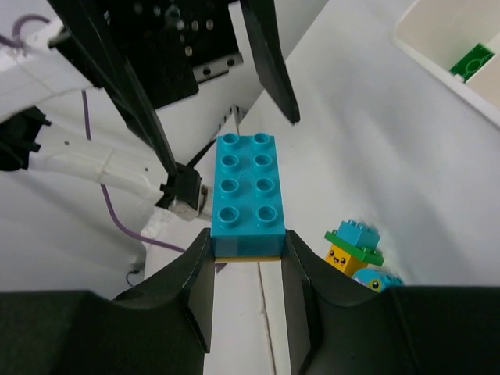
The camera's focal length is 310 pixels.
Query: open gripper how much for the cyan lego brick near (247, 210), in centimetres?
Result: around 3.1 centimetres
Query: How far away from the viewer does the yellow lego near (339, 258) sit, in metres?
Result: around 0.335 metres
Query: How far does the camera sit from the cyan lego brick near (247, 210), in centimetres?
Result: around 13.6 centimetres
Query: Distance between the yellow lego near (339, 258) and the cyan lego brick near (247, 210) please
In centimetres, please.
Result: around 23.0 centimetres
